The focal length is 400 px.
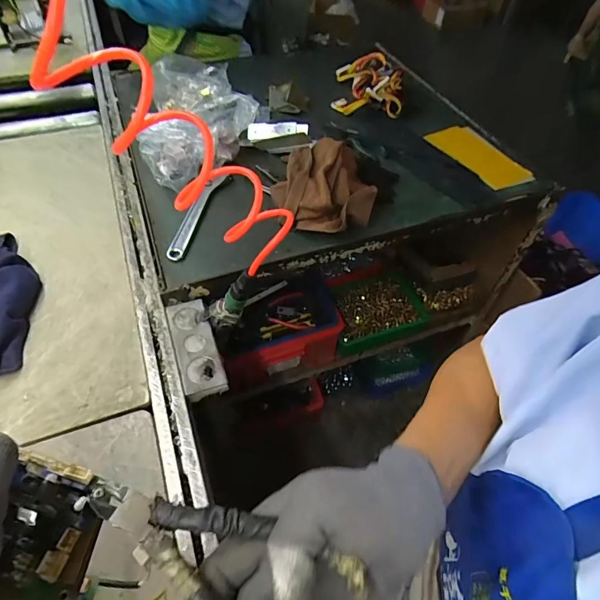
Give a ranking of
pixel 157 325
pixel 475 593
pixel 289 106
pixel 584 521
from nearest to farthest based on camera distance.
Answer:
pixel 584 521 → pixel 475 593 → pixel 157 325 → pixel 289 106

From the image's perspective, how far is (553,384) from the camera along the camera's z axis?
0.267 m

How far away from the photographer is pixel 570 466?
230 millimetres

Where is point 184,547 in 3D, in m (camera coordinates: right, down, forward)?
(-0.118, 0.252, 0.409)

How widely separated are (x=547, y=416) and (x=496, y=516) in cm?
8.4

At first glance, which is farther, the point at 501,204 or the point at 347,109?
the point at 347,109

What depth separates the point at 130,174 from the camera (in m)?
0.799

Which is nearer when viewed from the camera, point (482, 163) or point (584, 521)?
point (584, 521)

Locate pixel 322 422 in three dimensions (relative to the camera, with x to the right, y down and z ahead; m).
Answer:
(0.070, 0.377, 1.238)

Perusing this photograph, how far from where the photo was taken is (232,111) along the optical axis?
0.782 m

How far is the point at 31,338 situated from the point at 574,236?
64.95 inches

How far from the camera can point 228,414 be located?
1008 mm

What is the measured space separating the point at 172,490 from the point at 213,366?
0.538 feet

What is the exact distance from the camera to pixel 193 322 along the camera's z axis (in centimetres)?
59.7

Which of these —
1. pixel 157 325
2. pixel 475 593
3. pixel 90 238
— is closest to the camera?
pixel 475 593

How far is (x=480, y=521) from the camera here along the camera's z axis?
32.0cm

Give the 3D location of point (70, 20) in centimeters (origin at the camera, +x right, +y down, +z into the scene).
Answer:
(-70.8, -86.3, 124.0)

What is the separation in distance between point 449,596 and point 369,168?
0.706m

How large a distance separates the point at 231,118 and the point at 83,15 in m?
0.979

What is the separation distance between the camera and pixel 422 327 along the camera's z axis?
102.5 cm

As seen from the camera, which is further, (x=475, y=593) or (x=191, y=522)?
(x=475, y=593)

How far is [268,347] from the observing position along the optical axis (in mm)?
828

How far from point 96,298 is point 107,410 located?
18.9 centimetres
